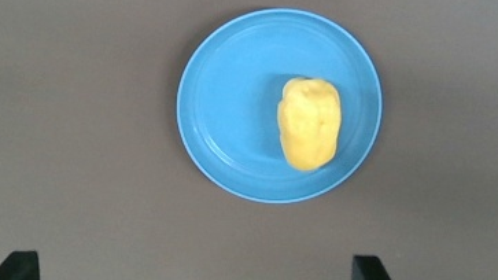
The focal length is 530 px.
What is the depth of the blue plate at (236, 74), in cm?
51.4
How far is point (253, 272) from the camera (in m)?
0.584
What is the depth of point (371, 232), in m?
0.569
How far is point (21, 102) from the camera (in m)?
0.538
